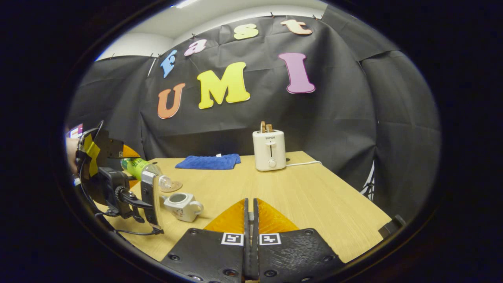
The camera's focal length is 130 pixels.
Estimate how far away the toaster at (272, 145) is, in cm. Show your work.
Actual size: about 12.3 cm
Endpoints: (253, 147), (285, 144)
Size in the image = sqrt((285 - 253)^2 + (147 - 144)^2) = 32 px
Distance from the camera = focal length * actual size / size in the image = 130 * 12.3 / 32 = 50.0 cm
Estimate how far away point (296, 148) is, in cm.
70.7
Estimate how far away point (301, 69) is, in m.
0.523
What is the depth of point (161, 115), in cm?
82.0
